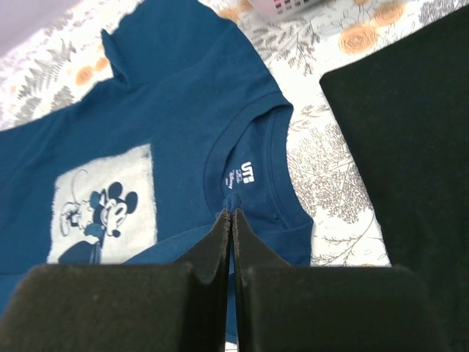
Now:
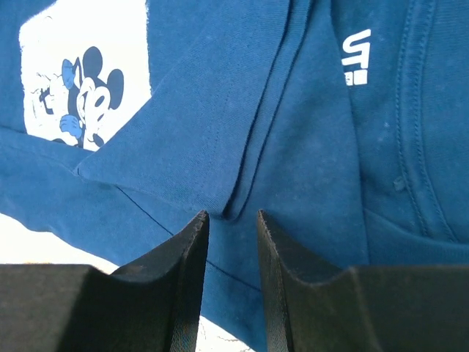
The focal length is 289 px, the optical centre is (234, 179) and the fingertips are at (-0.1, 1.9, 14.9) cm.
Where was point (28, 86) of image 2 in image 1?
[59, 211]
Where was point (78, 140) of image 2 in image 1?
[99, 238]
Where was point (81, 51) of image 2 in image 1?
[107, 185]
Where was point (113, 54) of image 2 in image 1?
[130, 184]
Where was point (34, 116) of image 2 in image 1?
[60, 231]
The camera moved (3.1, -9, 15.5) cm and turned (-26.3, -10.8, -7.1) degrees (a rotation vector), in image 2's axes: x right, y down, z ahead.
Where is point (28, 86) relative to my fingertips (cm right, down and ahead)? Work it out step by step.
Same point in image 1: (59, 211)
Lens distortion: small
With the camera's turn undone = (59, 211) rotated by (26.3, 10.8, 7.1) degrees = (124, 58)
Shift in x = 124 - 28 = 96 px
Pixels from centre = 124 - 234 = -110 px
Depth = (focal length * move right - pixels from centre * move ahead) / shift = (289 * 3.1 - (-110) * 15.5) / 96 = (895.9 - (-1705)) / 96 = 2600.9 / 96 = 27.1 cm
Right of the camera ~ -19.6 cm
Down from the camera ~ -8.9 cm
From the fingertips = (right, down, depth) - fingertips = (-19.6, -8.9, 27.1) - (-0.1, 1.9, 14.9) = (-19.5, -10.8, 12.2) cm
Between the fingers? no
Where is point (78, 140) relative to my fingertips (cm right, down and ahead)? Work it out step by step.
Same point in image 1: (99, 238)
Lens distortion: small
With the camera's turn undone = (99, 238) rotated by (26.3, 10.8, 7.1) degrees = (161, 90)
Shift in x = 161 - 78 = 83 px
Pixels from centre = 161 - 234 = -73 px
Depth = (focal length * move right - pixels from centre * move ahead) / shift = (289 * 3.1 - (-73) * 15.5) / 83 = (895.9 - (-1131.5)) / 83 = 2027.4 / 83 = 24.4 cm
Right of the camera ~ -13.3 cm
Down from the camera ~ -3.3 cm
From the fingertips = (right, down, depth) - fingertips = (-13.3, -3.3, 24.4) - (-0.1, 1.9, 14.9) = (-13.2, -5.2, 9.5) cm
Between the fingers? no
